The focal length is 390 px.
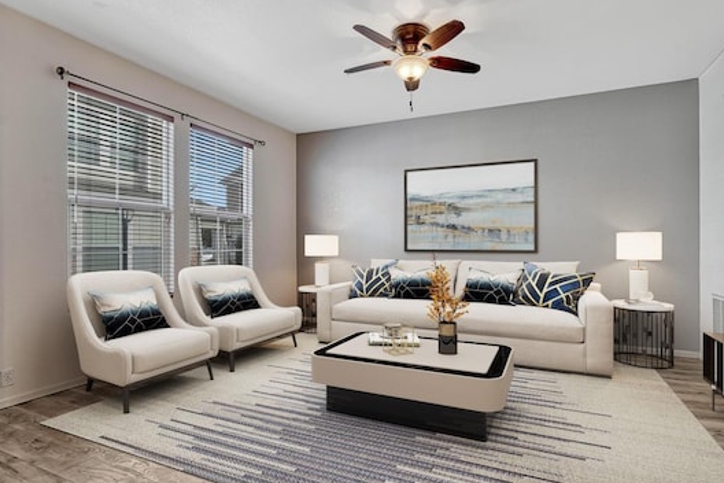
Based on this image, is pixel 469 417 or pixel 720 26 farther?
pixel 720 26

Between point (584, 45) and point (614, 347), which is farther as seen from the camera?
point (614, 347)

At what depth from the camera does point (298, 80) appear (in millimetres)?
3935

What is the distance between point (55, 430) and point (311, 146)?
4269 millimetres

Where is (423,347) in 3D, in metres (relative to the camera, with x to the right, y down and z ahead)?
(0.45, 0.76, 2.79)

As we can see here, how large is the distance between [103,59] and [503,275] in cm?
417

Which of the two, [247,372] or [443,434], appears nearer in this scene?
[443,434]

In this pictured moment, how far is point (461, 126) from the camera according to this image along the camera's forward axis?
188 inches

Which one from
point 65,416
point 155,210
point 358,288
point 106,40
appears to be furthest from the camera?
point 358,288

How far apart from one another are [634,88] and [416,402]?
3.90m

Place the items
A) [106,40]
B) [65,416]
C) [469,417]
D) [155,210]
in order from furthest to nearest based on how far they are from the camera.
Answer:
1. [155,210]
2. [106,40]
3. [65,416]
4. [469,417]

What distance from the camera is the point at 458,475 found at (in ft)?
6.16

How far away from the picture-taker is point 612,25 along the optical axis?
2766 mm

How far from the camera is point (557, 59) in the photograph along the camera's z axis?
3.33m

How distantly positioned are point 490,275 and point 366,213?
6.46 ft

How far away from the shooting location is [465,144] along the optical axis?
4.77 metres

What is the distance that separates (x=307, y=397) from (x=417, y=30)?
2776mm

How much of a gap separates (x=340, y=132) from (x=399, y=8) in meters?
2.93

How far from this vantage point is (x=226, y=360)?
389cm

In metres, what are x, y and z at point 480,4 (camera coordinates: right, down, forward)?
(0.80, -1.59, 2.60)

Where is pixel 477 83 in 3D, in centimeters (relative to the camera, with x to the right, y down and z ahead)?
(117, -159, 387)

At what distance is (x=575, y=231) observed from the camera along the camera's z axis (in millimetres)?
4183

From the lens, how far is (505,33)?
294cm
